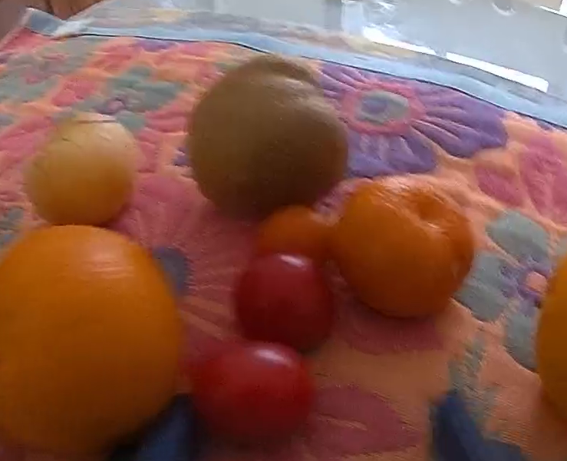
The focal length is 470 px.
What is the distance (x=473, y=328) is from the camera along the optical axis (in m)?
0.134

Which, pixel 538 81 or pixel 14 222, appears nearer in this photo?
pixel 14 222

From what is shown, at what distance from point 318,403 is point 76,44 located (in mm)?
336

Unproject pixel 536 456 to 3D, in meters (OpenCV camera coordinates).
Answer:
(0.067, 0.058, 0.103)

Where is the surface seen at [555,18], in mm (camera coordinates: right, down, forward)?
(259, -217, 378)

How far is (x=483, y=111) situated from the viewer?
0.212 meters

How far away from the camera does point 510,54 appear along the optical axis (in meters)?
0.301

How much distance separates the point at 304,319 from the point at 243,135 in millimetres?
62

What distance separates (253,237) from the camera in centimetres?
16.7

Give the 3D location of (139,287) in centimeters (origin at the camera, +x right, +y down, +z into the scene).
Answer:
(-3.3, 1.2, 10.4)

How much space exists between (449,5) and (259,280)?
374mm

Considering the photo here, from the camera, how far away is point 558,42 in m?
0.329

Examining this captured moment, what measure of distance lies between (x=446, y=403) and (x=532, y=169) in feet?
0.408

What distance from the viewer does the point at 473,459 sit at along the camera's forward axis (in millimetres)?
82

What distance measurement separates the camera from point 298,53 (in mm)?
273

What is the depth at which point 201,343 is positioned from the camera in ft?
0.453

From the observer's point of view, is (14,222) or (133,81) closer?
(14,222)

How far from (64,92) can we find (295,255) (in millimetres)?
220

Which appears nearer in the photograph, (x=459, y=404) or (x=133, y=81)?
(x=459, y=404)

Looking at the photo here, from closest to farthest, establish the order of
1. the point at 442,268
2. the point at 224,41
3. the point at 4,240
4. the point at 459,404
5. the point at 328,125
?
1. the point at 459,404
2. the point at 442,268
3. the point at 328,125
4. the point at 4,240
5. the point at 224,41

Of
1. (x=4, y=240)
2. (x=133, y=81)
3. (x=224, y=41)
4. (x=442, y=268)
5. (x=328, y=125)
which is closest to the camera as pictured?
(x=442, y=268)

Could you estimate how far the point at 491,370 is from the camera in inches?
4.85

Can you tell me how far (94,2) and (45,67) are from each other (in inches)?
46.45
